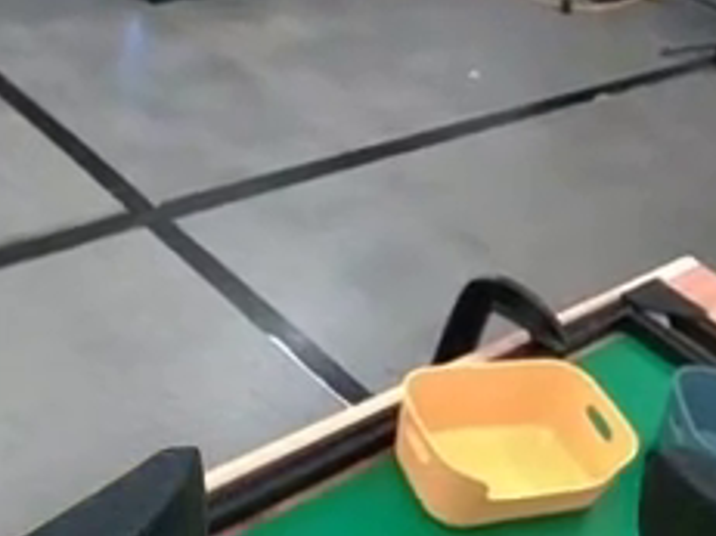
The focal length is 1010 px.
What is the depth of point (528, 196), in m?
3.184
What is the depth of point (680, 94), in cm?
416.6
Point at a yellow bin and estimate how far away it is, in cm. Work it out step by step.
Position in the image: (519, 441)
Edge pixels: (397, 448), (633, 436)
Size in pixels = √((633 − 397)² + (448 − 436)²) = 236 px
Real size ≈ 16.9 cm
Depth = focal length × real size ÷ size in pixels = 1010 × 16.9 ÷ 236 = 72.3 cm
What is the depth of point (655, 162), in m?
3.583
